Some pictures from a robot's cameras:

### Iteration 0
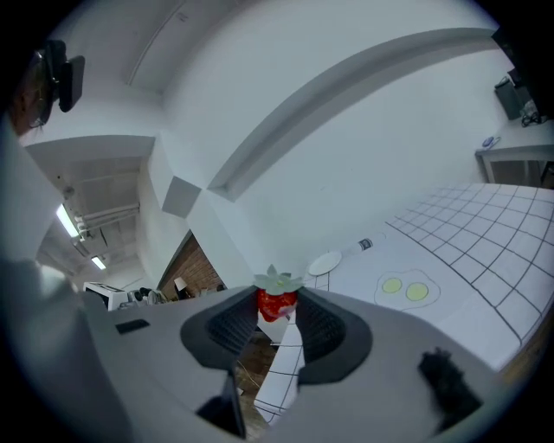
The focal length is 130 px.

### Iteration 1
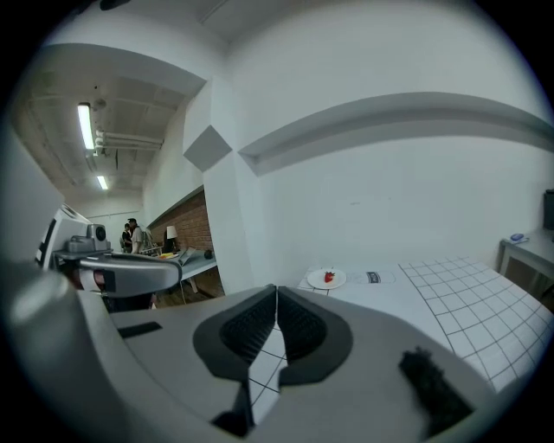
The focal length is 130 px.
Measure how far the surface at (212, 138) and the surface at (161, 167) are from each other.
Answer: 83.5 in
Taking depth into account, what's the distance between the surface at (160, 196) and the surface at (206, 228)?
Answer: 61.9 in
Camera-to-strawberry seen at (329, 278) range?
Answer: 17.9 in
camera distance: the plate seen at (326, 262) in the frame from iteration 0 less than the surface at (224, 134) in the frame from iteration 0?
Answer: Yes
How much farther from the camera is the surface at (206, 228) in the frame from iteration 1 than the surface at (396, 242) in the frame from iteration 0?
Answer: 39.9 in
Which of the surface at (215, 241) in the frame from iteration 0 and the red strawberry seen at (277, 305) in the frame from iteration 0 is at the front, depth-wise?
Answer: The red strawberry seen at (277, 305) in the frame from iteration 0
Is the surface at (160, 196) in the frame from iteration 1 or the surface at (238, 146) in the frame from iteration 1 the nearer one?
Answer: The surface at (238, 146) in the frame from iteration 1
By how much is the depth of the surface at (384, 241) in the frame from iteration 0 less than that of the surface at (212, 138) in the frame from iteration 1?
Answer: 11.0 in
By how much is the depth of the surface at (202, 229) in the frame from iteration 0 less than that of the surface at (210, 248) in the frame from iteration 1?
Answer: 18.3 in
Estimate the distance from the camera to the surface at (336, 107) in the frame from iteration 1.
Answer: 17.3 in
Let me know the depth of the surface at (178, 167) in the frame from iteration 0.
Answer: 28.1 in
